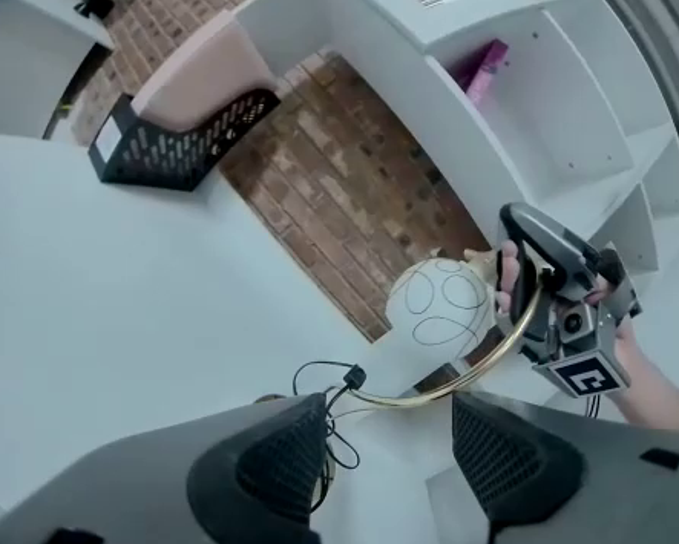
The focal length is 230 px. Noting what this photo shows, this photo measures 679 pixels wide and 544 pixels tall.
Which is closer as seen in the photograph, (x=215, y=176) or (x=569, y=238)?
(x=569, y=238)

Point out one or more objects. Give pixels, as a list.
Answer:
- globe (440, 302)
- black cord (356, 377)

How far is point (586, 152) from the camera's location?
32.3 cm

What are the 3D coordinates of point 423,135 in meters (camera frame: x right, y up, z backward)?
(0.175, 0.308, -0.449)

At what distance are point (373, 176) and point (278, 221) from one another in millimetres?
284

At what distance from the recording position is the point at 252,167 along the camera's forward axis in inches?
24.27

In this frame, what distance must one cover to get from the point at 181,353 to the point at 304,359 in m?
0.246

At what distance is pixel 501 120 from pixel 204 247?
0.769 m

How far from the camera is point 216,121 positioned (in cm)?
41.1

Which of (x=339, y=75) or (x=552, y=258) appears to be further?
(x=339, y=75)

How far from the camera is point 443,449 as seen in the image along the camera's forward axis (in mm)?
443

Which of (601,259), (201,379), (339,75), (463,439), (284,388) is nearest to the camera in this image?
(463,439)

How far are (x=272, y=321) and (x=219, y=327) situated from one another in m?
0.130

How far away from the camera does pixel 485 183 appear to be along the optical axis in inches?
14.16

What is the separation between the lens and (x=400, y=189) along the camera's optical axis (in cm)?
58.8

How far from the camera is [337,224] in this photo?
0.626m

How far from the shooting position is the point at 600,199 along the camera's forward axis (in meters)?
0.273

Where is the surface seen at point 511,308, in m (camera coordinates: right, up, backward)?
(0.137, -0.030, -0.152)
